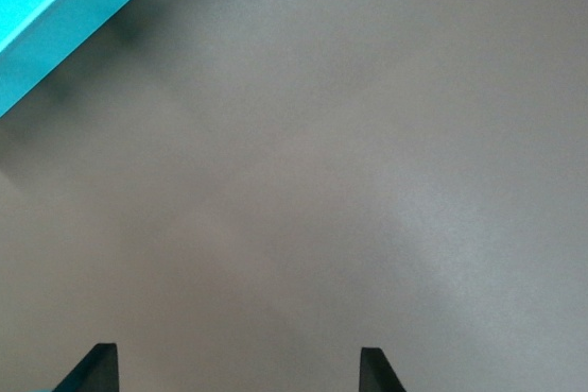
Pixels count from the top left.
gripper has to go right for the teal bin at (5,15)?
Nope
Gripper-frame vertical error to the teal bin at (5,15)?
Up 0.207 m
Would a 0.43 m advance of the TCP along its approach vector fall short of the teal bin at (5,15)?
Nope
